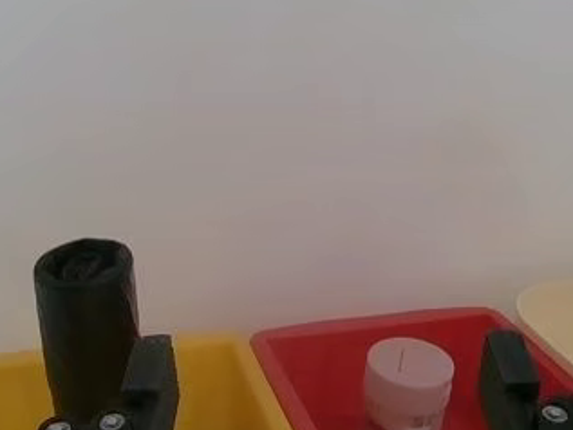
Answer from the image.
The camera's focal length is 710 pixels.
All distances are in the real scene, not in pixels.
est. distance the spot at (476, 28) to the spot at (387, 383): 24.1 cm.
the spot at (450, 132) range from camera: 50.2 cm.
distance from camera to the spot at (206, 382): 47.1 cm.
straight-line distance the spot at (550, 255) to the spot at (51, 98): 40.0 cm.
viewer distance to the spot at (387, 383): 41.6 cm.
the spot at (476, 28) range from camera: 48.0 cm.
